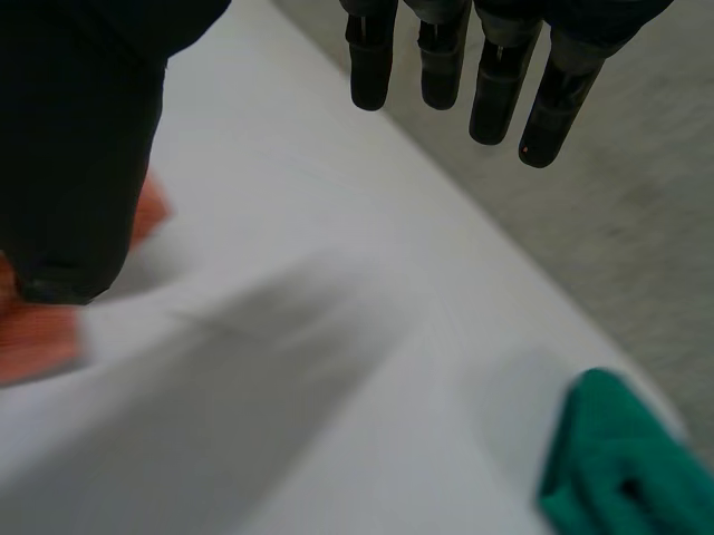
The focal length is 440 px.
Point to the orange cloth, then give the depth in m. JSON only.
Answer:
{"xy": [45, 336], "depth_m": 0.180}

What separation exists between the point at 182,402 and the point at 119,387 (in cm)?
2.8

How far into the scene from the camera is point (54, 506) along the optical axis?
15.6cm

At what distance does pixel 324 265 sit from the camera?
0.335 metres

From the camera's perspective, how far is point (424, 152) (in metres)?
0.675

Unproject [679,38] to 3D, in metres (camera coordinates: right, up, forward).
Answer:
(0.368, 0.255, 0.492)

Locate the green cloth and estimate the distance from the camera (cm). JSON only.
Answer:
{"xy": [625, 461], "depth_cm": 24.7}

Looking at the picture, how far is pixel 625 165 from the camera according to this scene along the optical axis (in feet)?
1.809

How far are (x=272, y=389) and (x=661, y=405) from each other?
0.573 m

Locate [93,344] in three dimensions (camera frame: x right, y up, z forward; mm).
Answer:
(-119, -37, 200)

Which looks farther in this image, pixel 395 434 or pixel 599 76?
pixel 599 76

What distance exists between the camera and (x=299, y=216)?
0.358 metres

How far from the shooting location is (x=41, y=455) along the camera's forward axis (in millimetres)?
164

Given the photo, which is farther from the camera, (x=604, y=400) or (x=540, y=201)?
(x=540, y=201)

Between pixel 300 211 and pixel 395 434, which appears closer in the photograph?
pixel 395 434

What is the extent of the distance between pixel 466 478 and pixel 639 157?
47.3 cm

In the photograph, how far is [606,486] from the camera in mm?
250

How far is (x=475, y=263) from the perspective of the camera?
509mm
